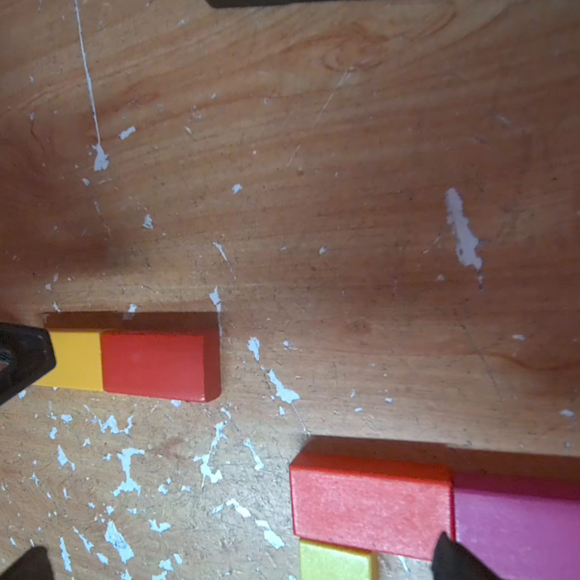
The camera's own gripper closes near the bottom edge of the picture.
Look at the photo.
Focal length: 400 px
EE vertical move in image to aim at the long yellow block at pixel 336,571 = Down.
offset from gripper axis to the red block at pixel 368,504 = 45 millimetres right, 30 millimetres down.
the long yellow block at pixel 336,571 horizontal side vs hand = Right.
